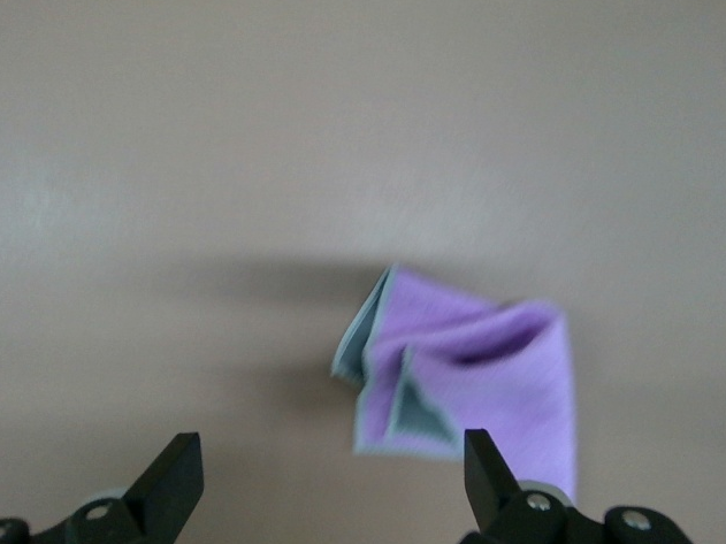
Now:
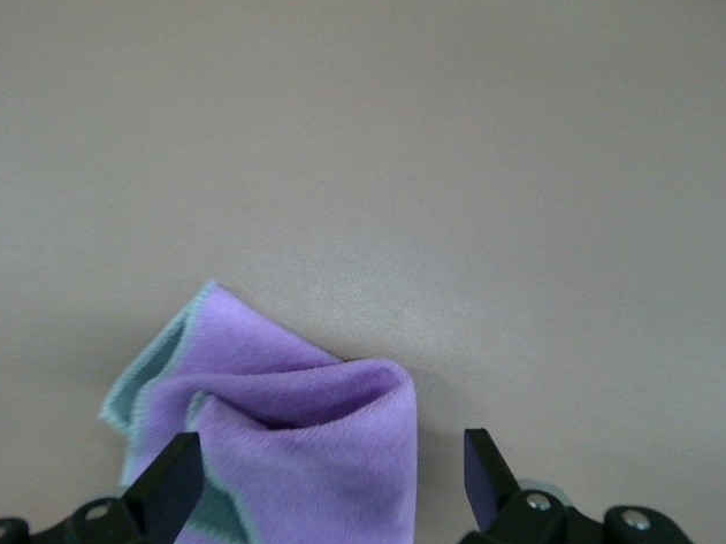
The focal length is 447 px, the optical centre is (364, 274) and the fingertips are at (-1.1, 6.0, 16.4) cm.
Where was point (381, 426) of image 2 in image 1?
[544, 353]
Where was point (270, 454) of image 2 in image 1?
[467, 383]
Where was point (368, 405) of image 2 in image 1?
[533, 339]
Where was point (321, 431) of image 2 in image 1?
[502, 362]
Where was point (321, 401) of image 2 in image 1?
[494, 338]
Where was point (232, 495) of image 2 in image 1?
[442, 413]
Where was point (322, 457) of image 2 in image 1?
[504, 380]
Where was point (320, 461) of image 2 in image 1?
[502, 383]
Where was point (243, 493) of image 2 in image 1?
[450, 411]
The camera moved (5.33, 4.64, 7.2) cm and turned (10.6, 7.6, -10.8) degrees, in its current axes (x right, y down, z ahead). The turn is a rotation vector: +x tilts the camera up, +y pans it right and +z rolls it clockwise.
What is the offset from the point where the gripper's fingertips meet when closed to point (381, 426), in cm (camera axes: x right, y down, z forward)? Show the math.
Same point in image 1: (544, 353)
Lens distortion: small
Corrected for the turn = (544, 353) rotated by (-10.6, -7.6, 10.8) degrees = (461, 465)
Parallax in x = 461 − 381 = 80 px
Pixels from centre = 461 − 364 = 97 px
Depth = (focal length × move right − pixels from centre × move ahead) / parallax = (447 × 5.33 − 97 × 7.2) / 80 = (2382.51 − 698.4) / 80 = 1684.11 / 80 = 21.1 cm
Right of the camera = (x − centre x) × depth / focal length = (381 − 364) × 21.1 / 447 = 0.8 cm
Down from the camera = (y − centre y) × depth / focal length = (426 − 274) × 21.1 / 447 = 7.2 cm
From the fingertips = (right, down, depth) − fingertips = (0.8, 7.2, 21.1) − (-1.1, 6.0, 16.4) = (1.9, 1.2, 4.7) cm
If I closed now, would that point be between the fingertips? no
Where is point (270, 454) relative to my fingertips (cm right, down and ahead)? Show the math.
Same point in image 1: (467, 383)
Lens distortion: small
Corrected for the turn = (467, 383) rotated by (-10.6, -7.6, 10.8) degrees = (380, 486)
Parallax in x = 380 − 270 = 110 px
Pixels from centre = 380 − 364 = 16 px
Depth = (focal length × move right − pixels from centre × move ahead) / parallax = (447 × 5.33 − 16 × 7.2) / 110 = (2382.51 − 115.2) / 110 = 2267.31 / 110 = 20.6 cm
Right of the camera = (x − centre x) × depth / focal length = (270 − 364) × 20.6 / 447 = -4.3 cm
Down from the camera = (y − centre y) × depth / focal length = (454 − 274) × 20.6 / 447 = 8.3 cm
From the fingertips = (right, down, depth) − fingertips = (-4.3, 8.3, 20.6) − (-1.1, 6.0, 16.4) = (-3.2, 2.3, 4.2) cm
If I closed now, would that point be between the fingertips? no
